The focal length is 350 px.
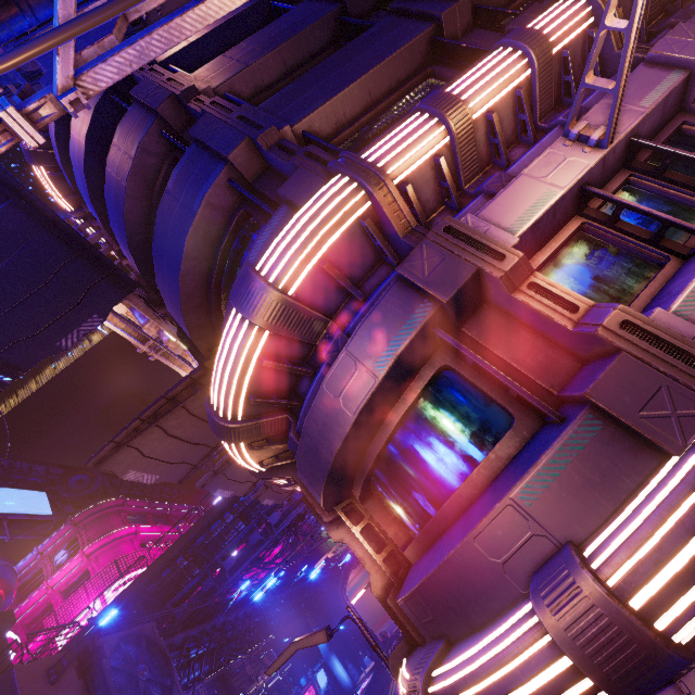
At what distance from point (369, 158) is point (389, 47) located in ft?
14.3

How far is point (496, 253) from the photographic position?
12.5 feet

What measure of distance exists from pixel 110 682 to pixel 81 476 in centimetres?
4249

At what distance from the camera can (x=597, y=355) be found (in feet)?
11.0

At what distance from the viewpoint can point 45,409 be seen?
71.8m

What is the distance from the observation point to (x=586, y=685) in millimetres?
2518

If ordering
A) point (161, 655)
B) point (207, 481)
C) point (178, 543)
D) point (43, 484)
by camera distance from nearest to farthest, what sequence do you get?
point (207, 481), point (161, 655), point (178, 543), point (43, 484)

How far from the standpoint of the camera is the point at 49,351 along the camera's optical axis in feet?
31.9

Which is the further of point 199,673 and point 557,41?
point 199,673

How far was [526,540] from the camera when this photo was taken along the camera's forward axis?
125 inches

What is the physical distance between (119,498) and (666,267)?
6034 centimetres

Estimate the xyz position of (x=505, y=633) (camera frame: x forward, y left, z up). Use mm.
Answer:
(2992, -1361, -2464)

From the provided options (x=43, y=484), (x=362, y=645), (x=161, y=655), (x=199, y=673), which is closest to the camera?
(x=161, y=655)

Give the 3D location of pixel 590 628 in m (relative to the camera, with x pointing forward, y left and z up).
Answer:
(2.45, -1.71, -1.98)

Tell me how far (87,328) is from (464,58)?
11.7 meters

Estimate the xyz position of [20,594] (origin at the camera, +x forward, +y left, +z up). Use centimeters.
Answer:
(4238, 3993, -3013)

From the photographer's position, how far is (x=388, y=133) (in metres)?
5.80

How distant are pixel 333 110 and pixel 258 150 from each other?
1.88 meters

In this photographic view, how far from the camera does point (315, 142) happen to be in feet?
22.5

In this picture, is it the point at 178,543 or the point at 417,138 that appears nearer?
the point at 417,138

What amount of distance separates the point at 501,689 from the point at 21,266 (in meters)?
11.5

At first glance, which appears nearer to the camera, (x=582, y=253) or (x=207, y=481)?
(x=582, y=253)

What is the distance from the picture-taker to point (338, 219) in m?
4.50
